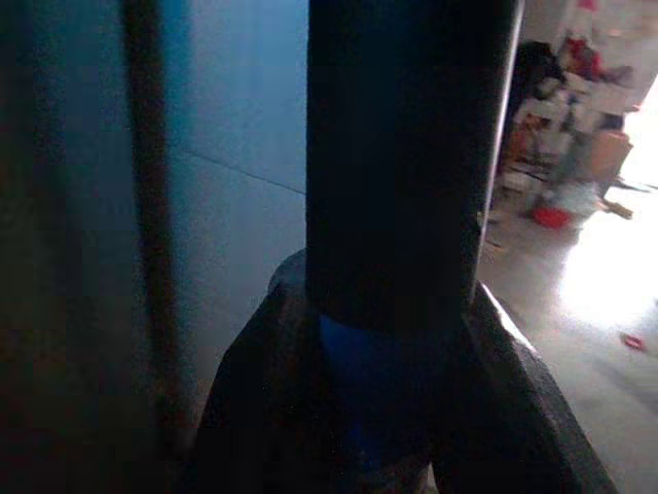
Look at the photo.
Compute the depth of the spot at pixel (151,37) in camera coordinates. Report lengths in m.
0.490 m
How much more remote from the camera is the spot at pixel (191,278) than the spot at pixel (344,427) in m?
0.589 m
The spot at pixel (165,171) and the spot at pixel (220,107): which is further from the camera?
the spot at pixel (165,171)
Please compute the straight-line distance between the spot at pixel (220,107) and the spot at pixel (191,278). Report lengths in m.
0.279 m
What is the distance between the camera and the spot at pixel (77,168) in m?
0.451 m
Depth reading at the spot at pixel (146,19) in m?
0.477 m
